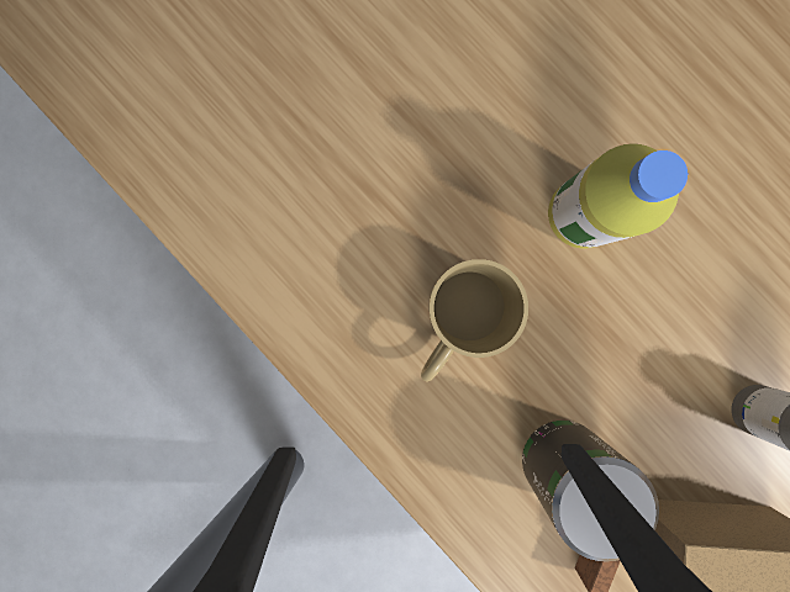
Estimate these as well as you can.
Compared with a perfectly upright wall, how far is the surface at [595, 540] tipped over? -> 90 deg
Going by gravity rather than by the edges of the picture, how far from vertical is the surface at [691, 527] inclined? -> 0 deg
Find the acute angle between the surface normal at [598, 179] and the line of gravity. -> 56 deg
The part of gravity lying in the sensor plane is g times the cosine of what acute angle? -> 87 deg
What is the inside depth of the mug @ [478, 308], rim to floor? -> 70 mm
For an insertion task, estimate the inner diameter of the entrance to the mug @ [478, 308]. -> 70 mm
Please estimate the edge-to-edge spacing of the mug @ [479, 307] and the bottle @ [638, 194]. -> 64 mm
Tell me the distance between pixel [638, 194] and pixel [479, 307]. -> 177 mm
